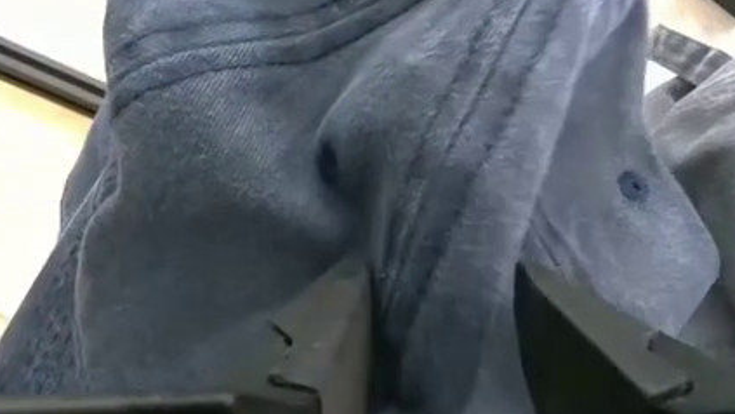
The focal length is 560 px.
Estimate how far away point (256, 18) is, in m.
0.121
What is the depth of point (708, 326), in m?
0.156
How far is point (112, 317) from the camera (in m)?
0.121
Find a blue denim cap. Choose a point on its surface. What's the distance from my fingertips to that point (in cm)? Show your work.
Where the fingertips would meet: pixel (451, 282), depth ~ 11.0 cm
Blue denim cap: pixel (377, 42), depth ~ 11.8 cm
Forward = object depth - fingertip depth = 11.8 - 11.0 = 0.8 cm
Right of the fingertips ~ -1.5 cm
Down from the fingertips ~ -4.9 cm
Distance = sqrt(forward**2 + right**2 + down**2) = sqrt(0.8**2 + (-1.5)**2 + (-4.9)**2) = 5.2 cm
